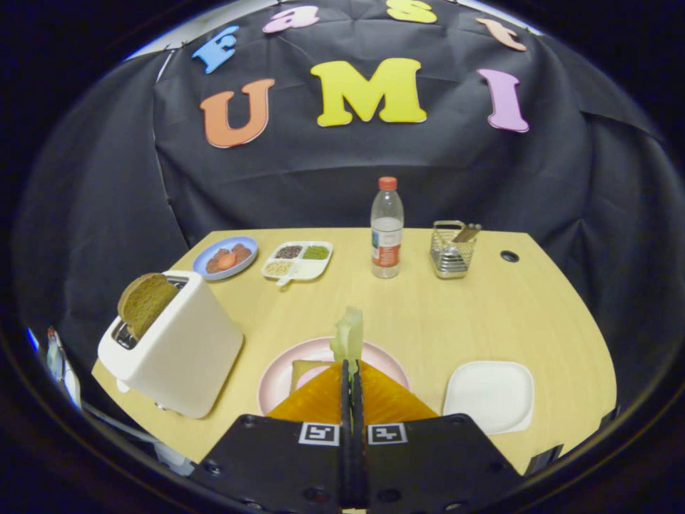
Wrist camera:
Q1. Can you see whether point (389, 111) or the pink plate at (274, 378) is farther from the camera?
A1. Point (389, 111)

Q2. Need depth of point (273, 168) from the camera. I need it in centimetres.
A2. Approx. 75.2 cm

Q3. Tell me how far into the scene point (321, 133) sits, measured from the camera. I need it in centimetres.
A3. Approx. 67.3 cm

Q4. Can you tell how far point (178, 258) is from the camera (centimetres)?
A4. Approx. 87.4 cm

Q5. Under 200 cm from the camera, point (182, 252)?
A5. Yes

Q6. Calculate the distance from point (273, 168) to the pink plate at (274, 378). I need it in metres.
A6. Approx. 0.755 m

